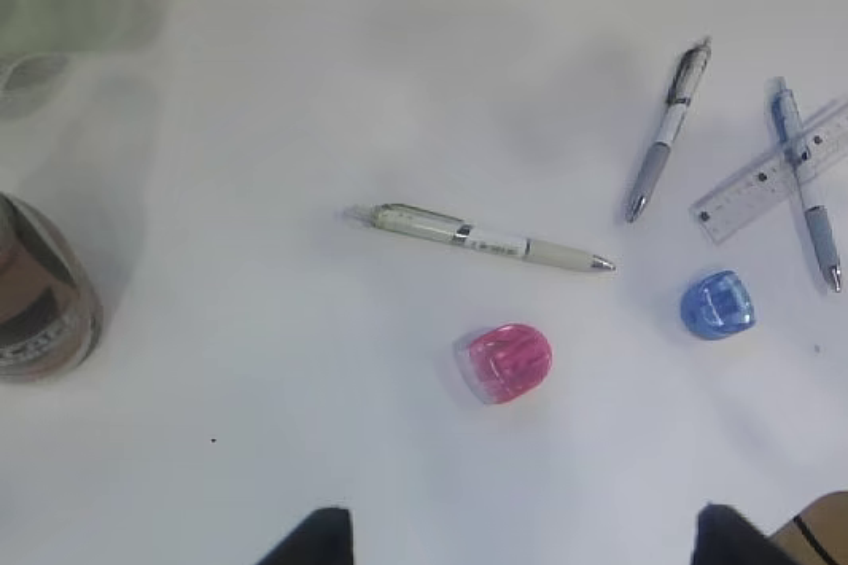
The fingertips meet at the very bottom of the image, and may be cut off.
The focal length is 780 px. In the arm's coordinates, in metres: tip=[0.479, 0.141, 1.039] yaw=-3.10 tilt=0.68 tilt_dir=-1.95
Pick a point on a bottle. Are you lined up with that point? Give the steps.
Bottle: pixel (51, 311)
Going straight down, the gripper lands at: (333, 553)
Error right in the image ≈ -0.114 m
Error up in the image ≈ 0.085 m
Image right, in the arm's axes = (cos(yaw), sin(yaw)) = (cos(-3.10), sin(-3.10)) = (-0.999, -0.042)
Image up, in the arm's axes = (-sin(yaw), cos(yaw)) = (0.042, -0.999)
Move = error right × image right + error up × image up = -0.114 × (-0.999, -0.042) + 0.085 × (0.042, -0.999) = (0.117, -0.080) m
New position = tip + move = (0.479, 0.141) + (0.117, -0.080) = (0.596, 0.061) m
Length of the move = √(0.117² + (-0.080)²) = 0.142 m
Lined up (within 0.02 m)? 0.142 ≥ 0.02, so no
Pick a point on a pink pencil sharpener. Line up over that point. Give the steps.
Pink pencil sharpener: pixel (506, 358)
Going straight down, the gripper lands at: (333, 553)
Error right in the image ≈ 0.080 m
Error up in the image ≈ 0.098 m
Image right, in the arm's axes = (cos(yaw), sin(yaw)) = (cos(-3.10), sin(-3.10)) = (-0.999, -0.042)
Image up, in the arm's axes = (-sin(yaw), cos(yaw)) = (0.042, -0.999)
Move = error right × image right + error up × image up = 0.080 × (-0.999, -0.042) + 0.098 × (0.042, -0.999) = (-0.076, -0.101) m
New position = tip + move = (0.479, 0.141) + (-0.076, -0.101) = (0.403, 0.040) m
Length of the move = √((-0.076)² + (-0.101)²) = 0.126 m
Lined up already (within 0.02 m)? 0.126 ≥ 0.02, so no
